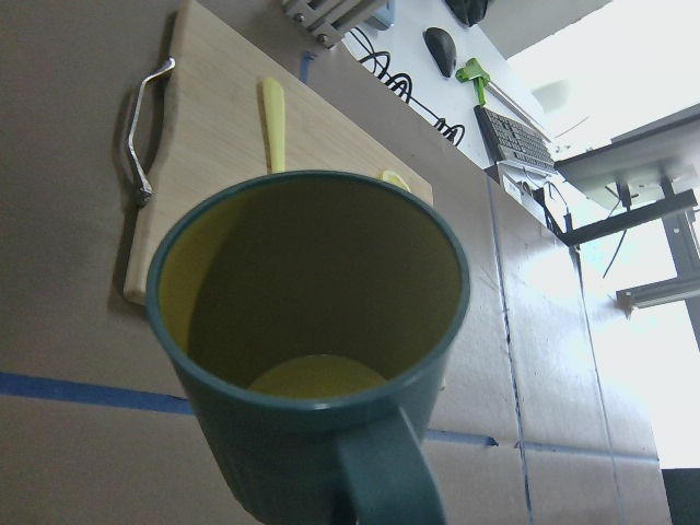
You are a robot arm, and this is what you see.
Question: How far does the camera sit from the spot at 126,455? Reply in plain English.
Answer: In camera coordinates, the spot at 126,455 has a depth of 270 mm.

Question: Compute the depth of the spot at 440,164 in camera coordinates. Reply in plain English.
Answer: Looking through the camera, the spot at 440,164 is about 677 mm away.

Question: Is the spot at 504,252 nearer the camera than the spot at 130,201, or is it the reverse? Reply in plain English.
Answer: Between the spot at 504,252 and the spot at 130,201, the one more in the foreground is the spot at 130,201.

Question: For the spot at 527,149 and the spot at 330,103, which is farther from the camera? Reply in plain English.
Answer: Measured from the camera, the farther of the spot at 527,149 and the spot at 330,103 is the spot at 527,149.

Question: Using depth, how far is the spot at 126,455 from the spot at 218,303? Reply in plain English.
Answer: The straight-line distance between the spot at 126,455 and the spot at 218,303 is 167 mm.

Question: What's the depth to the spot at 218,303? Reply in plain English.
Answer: From the viewpoint of this photo, the spot at 218,303 is 153 mm away.

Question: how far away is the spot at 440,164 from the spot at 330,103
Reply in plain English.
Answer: Between the spot at 330,103 and the spot at 440,164, the distance is 217 mm.

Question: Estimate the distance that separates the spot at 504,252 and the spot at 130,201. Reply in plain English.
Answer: The direct distance between the spot at 504,252 and the spot at 130,201 works out to 590 mm.

